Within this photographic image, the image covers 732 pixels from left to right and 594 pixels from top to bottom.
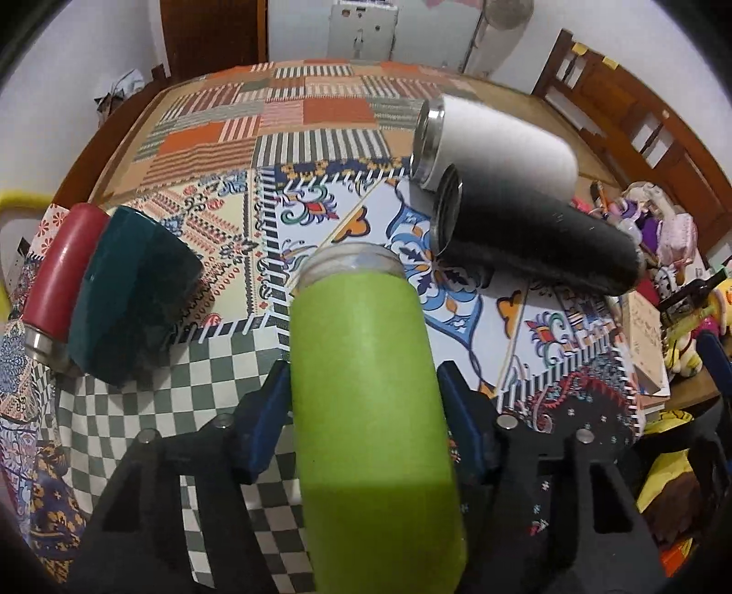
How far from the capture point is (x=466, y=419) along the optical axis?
0.261 feet

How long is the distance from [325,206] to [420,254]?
3.18 inches

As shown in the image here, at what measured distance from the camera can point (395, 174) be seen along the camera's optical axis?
235 mm

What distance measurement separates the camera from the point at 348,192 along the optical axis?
217 mm

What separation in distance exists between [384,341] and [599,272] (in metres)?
0.186

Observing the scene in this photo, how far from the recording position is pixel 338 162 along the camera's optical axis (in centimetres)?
23.6

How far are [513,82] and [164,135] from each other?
1877 millimetres

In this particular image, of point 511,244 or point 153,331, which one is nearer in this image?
point 153,331

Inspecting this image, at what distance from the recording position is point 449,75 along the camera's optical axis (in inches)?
36.76

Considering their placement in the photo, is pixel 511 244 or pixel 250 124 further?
pixel 250 124

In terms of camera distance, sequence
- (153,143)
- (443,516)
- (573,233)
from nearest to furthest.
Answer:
(443,516) < (573,233) < (153,143)

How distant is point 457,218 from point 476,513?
169 mm

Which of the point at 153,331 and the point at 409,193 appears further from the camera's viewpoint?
the point at 409,193

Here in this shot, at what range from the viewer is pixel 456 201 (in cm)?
14.8

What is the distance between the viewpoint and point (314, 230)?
0.195m

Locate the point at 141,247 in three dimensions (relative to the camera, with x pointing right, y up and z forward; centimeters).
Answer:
(-10.7, 2.2, 10.0)

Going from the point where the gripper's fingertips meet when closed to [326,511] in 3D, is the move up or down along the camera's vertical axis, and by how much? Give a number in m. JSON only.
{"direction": "down", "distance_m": 0.034}

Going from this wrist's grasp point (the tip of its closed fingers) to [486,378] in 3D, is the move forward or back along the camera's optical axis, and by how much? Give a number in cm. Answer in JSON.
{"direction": "forward", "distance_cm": 2.4}

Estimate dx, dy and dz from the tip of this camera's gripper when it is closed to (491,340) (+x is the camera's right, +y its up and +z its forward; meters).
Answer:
(0.081, 0.005, 0.037)

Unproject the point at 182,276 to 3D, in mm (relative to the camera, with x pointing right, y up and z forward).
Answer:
(-96, 10, 125)

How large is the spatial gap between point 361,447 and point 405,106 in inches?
33.13

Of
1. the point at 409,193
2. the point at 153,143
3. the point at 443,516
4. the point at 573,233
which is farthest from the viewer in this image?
the point at 153,143

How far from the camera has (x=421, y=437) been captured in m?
0.081

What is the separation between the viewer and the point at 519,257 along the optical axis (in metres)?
0.160

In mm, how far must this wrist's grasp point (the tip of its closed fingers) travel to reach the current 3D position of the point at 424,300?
66

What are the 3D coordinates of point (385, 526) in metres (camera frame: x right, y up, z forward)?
(0.006, -0.069, 0.062)

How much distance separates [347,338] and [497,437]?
6.0 cm
